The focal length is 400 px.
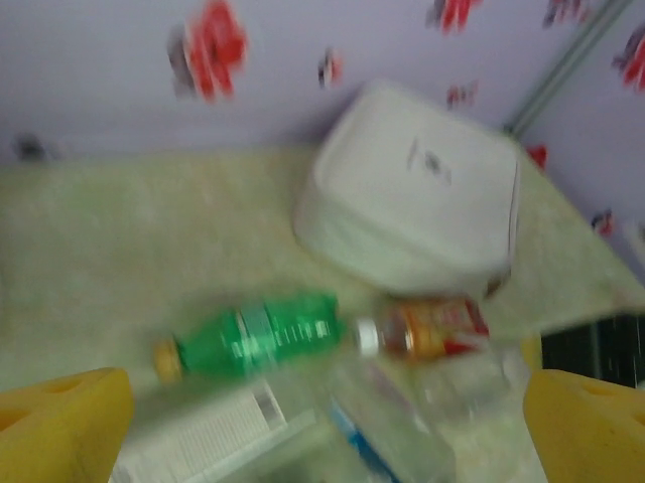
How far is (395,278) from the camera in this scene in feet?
1.428

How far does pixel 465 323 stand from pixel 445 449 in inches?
4.52

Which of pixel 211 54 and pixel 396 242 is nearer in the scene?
pixel 396 242

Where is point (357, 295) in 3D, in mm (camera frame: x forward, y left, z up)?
(439, -38, -60)

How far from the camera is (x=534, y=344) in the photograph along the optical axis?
274 mm

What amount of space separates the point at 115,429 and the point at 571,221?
71.0 cm

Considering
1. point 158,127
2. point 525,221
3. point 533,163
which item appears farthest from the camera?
point 533,163

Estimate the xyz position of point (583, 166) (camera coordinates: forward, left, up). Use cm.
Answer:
(69.8, -46.3, 13.3)

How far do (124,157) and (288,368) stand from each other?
32.9 centimetres

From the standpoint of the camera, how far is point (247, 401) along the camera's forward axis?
0.287 metres

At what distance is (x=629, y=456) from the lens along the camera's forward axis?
0.210 feet

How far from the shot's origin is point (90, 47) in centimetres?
39.1

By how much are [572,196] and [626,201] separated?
88mm

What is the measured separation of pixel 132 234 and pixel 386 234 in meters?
0.261

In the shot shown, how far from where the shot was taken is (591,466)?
0.073m

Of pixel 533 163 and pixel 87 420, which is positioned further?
pixel 533 163

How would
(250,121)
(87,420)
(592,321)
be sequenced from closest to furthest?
(87,420) → (592,321) → (250,121)

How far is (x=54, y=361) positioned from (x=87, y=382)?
0.302m

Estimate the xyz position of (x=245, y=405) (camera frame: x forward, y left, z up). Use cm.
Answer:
(28.5, 5.6, -11.9)

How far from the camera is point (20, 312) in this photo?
0.335 meters

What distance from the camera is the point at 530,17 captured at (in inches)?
23.03

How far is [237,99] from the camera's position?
19.86 inches

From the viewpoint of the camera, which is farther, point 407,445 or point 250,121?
point 250,121
